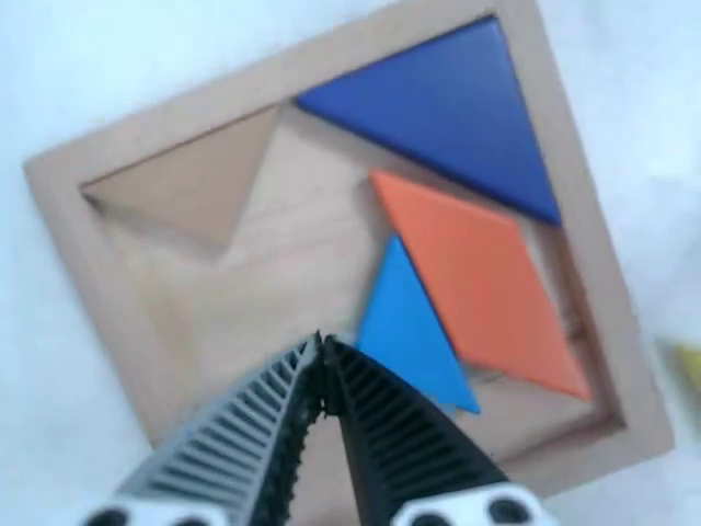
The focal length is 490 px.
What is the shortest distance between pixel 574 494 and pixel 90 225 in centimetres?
14.0

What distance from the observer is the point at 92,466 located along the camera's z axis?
0.13 meters

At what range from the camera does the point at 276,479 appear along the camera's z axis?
0.09 m

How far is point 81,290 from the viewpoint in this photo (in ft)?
0.38

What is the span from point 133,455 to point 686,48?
172 millimetres

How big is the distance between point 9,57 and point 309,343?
9.9 cm

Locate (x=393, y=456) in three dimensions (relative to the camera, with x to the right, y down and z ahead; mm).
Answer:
(8, 34, 87)

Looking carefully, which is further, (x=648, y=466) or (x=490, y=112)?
(x=648, y=466)

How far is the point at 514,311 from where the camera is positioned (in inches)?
4.59

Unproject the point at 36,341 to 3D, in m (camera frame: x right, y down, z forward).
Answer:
(-0.079, 0.019, 0.125)

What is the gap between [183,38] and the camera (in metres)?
0.12

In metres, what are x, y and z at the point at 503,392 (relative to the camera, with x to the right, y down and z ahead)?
(0.039, 0.033, 0.127)

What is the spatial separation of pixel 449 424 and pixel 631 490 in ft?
0.25

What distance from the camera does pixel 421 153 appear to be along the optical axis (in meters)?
0.11

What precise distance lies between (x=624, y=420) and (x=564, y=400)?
0.01 meters

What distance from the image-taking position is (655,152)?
0.403 feet

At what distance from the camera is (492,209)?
0.12 meters

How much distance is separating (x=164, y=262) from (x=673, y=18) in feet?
0.45

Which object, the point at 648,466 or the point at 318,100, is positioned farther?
the point at 648,466

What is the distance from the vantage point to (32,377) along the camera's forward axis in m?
0.13
